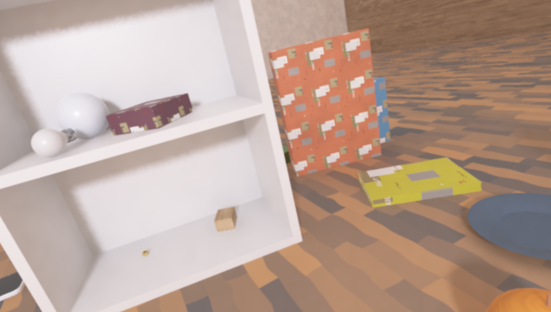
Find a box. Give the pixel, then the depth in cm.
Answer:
(327, 101), 66.7 cm

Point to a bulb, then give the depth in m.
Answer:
[52, 141], 0.348 m

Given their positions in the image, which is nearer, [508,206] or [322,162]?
[508,206]

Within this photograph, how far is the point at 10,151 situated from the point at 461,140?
829mm

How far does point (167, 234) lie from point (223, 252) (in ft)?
0.491

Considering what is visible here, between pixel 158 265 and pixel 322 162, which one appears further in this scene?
pixel 322 162

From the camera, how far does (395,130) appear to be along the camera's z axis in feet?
2.835

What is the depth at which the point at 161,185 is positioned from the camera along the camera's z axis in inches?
21.55

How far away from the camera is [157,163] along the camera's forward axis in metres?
0.536

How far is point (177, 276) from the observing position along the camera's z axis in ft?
1.423

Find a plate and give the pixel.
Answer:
(535, 225)

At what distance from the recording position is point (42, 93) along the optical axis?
45.6 centimetres

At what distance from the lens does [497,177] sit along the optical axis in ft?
1.748

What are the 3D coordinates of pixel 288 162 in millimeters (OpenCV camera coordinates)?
(33, 18, 804)

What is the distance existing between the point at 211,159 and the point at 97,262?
26.2cm

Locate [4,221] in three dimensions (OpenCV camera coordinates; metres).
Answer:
(-0.309, 0.075, 0.338)

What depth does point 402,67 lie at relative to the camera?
1.942 meters

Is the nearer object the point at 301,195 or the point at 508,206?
the point at 508,206

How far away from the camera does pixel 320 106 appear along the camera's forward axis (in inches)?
26.29

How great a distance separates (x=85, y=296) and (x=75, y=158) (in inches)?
8.81
